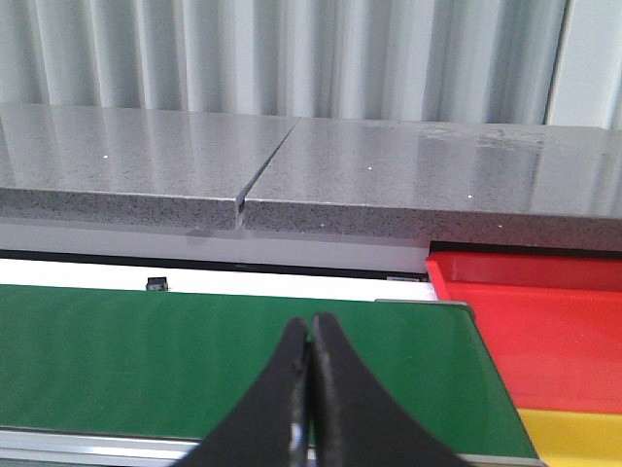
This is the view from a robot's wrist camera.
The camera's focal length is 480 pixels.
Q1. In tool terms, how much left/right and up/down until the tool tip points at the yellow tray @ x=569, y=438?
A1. You'd go 17 centimeters to the right and 18 centimeters down.

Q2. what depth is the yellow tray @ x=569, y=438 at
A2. The camera is 33 centimeters from the yellow tray @ x=569, y=438.

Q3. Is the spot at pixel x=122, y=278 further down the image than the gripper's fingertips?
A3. No.

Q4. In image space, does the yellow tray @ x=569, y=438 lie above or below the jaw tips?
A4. The yellow tray @ x=569, y=438 appears below the jaw tips in the picture.

